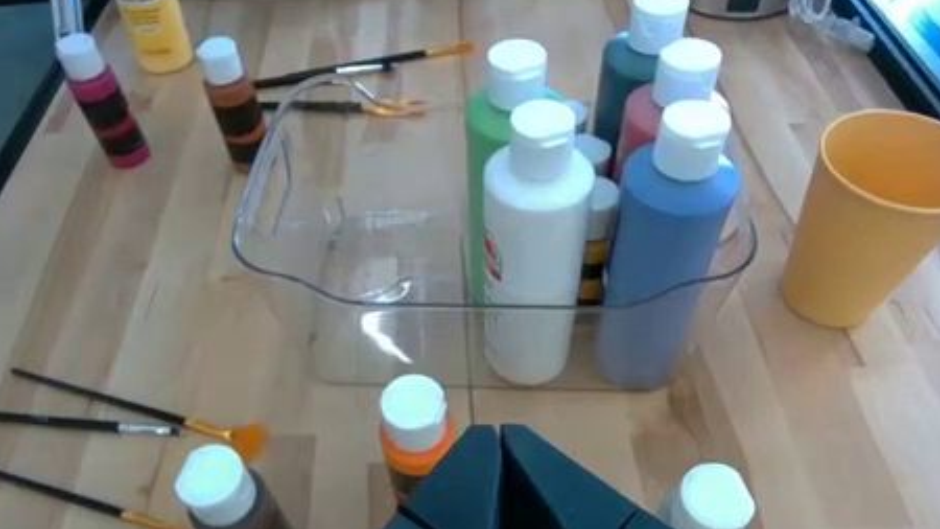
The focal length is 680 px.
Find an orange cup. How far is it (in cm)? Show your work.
Location: (905, 172)
Edge pixels: (818, 159), (920, 261)
Apparent span = sqrt((920 - 818)^2 + (261 - 159)^2) = 144 px
True span ≈ 7.6 cm
Distance = focal length * true span / apparent span = 680 * 7.6 / 144 = 35.9 cm
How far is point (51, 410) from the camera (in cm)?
40.5
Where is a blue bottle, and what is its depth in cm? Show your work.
Location: (679, 180)
Edge pixels: (617, 227), (712, 260)
Apparent span = sqrt((712 - 617)^2 + (260 - 227)^2) = 101 px
True span ≈ 4.4 cm
Distance = focal length * true span / apparent span = 680 * 4.4 / 101 = 29.6 cm
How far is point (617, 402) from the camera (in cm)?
38.9
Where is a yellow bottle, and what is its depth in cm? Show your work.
Location: (159, 55)
Edge pixels: (126, 26), (180, 10)
Apparent span = sqrt((180 - 126)^2 + (26 - 10)^2) = 56 px
True span ≈ 4.9 cm
Distance = focal length * true span / apparent span = 680 * 4.9 / 56 = 59.5 cm
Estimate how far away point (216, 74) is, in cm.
46.0
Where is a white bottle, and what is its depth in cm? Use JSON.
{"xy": [539, 172], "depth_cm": 28.0}
